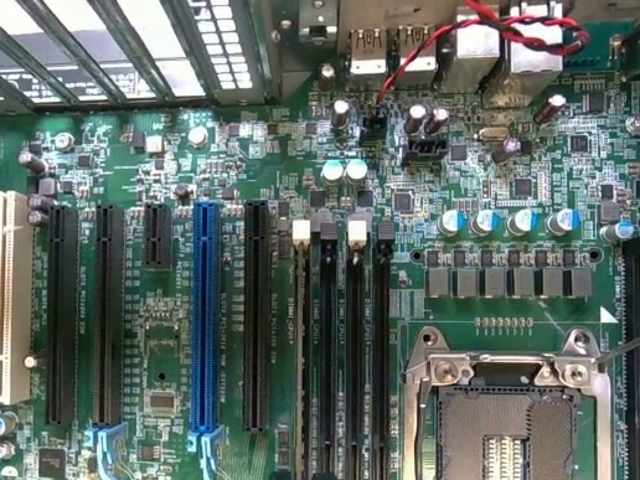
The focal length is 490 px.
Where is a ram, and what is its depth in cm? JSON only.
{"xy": [302, 373], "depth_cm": 18.8}
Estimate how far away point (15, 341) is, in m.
0.196
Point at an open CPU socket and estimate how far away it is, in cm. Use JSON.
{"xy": [506, 452], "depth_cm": 18.5}
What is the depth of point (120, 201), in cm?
20.6
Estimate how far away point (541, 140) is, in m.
0.188
